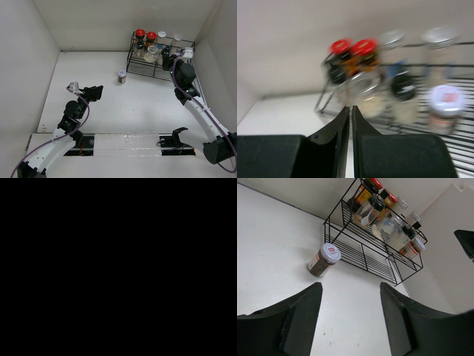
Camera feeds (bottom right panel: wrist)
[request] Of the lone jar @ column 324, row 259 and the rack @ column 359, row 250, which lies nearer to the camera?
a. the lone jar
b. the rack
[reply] a. the lone jar
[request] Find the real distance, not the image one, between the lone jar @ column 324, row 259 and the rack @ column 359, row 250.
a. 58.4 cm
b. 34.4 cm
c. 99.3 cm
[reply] b. 34.4 cm
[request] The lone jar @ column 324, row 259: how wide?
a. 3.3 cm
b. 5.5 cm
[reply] b. 5.5 cm
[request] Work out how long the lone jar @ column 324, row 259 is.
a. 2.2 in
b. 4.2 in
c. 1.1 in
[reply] b. 4.2 in
